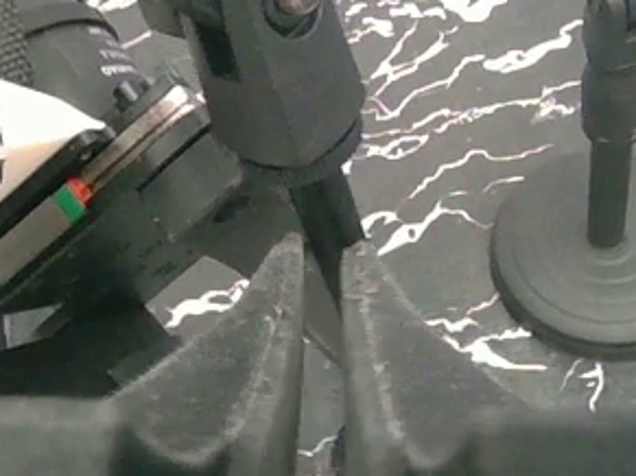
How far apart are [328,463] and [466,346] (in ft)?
1.054

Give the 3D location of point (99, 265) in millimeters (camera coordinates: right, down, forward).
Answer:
(-48, 6, 192)

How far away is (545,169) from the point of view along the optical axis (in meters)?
0.438

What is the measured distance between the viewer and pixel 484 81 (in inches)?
19.44

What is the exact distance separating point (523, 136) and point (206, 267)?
188 millimetres

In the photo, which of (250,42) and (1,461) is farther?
(250,42)

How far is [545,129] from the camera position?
46.8 cm

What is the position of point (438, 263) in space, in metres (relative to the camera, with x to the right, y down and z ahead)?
(0.062, 0.012, 0.444)

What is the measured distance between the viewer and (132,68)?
213 mm

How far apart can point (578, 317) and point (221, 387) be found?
33.5 cm

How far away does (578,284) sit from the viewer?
0.403 meters

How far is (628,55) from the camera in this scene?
28.2cm

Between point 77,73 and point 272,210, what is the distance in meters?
0.058

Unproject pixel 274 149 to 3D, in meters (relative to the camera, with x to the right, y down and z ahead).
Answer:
(-0.009, -0.018, 0.175)

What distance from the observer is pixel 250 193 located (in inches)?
6.78

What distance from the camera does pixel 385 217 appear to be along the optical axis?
0.464 metres

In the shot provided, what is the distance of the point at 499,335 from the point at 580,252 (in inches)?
2.19

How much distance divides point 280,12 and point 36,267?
0.069 meters

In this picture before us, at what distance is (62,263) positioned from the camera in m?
0.174
